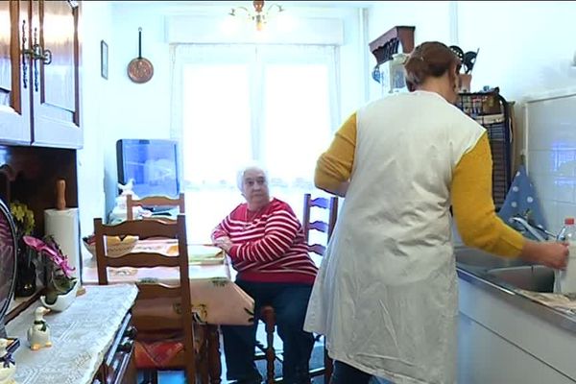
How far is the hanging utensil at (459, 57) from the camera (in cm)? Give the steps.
Opposite edges: (450, 45), (460, 68)
True size ≈ 10.7 cm
Size in pixels = √((460 - 450)² + (68 - 45)²) = 25 px
Focal length ≈ 620 px
Distance = focal length × true size / size in pixels = 620 × 10.7 / 25 = 265.4 cm
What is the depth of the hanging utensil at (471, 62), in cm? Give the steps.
Opposite edges: (478, 48), (470, 72)
True size ≈ 11.6 cm
Size in pixels = √((478 - 470)² + (72 - 48)²) = 25 px
Distance = focal length × true size / size in pixels = 620 × 11.6 / 25 = 287.7 cm
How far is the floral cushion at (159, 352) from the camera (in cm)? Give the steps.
Opposite edges: (134, 352), (182, 350)
True size ≈ 18.7 cm
Size in pixels = √((182 - 134)² + (352 - 350)²) = 48 px
Distance = focal length × true size / size in pixels = 620 × 18.7 / 48 = 241.5 cm
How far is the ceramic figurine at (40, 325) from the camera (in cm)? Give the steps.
Opposite edges: (37, 307), (41, 348)
True size ≈ 9.2 cm
Size in pixels = √((41 - 37)² + (348 - 307)²) = 41 px
Distance = focal length × true size / size in pixels = 620 × 9.2 / 41 = 139.1 cm
